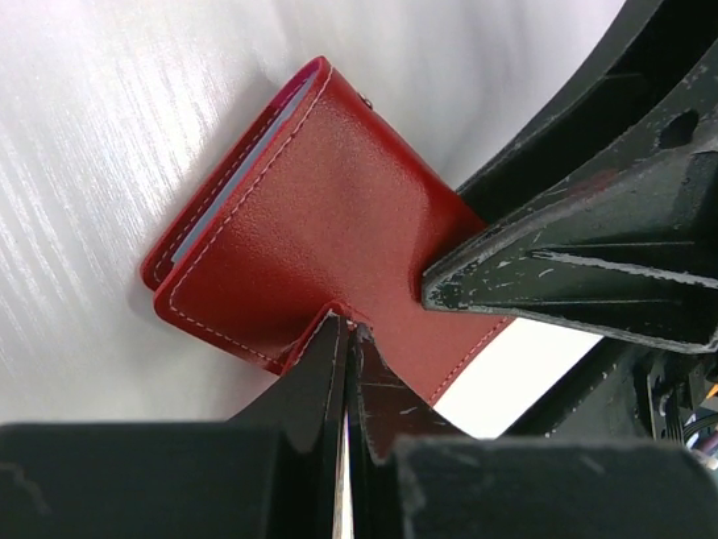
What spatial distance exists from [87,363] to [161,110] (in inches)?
2.56

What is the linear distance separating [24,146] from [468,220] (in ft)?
0.387

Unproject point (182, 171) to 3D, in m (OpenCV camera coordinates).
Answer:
(-0.046, -0.025, 0.131)

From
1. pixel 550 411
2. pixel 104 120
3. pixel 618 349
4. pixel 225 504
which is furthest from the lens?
pixel 618 349

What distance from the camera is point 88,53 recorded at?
0.114 m

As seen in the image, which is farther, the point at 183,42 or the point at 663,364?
the point at 663,364

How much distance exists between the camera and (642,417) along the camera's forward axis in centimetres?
31.3

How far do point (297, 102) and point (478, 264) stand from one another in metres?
0.066

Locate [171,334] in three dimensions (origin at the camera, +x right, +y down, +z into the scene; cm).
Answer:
(-5.0, 1.7, 13.5)

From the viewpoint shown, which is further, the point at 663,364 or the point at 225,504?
the point at 663,364

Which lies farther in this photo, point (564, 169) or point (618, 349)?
point (618, 349)

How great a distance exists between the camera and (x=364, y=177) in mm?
136

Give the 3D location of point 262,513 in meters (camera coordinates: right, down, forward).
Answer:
(-0.006, 0.015, 0.031)

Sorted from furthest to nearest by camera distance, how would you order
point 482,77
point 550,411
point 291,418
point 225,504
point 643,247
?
point 550,411 → point 482,77 → point 643,247 → point 291,418 → point 225,504

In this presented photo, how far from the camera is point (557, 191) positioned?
0.132 meters

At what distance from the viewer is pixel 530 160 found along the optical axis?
15.7 cm

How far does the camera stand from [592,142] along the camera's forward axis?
0.152 metres

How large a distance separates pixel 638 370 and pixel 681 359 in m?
0.040

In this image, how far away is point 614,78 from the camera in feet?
0.460

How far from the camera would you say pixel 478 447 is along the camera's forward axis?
0.109ft

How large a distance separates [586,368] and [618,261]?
159mm

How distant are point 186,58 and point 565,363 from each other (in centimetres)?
22.3

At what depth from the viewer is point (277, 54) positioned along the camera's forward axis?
0.143 meters
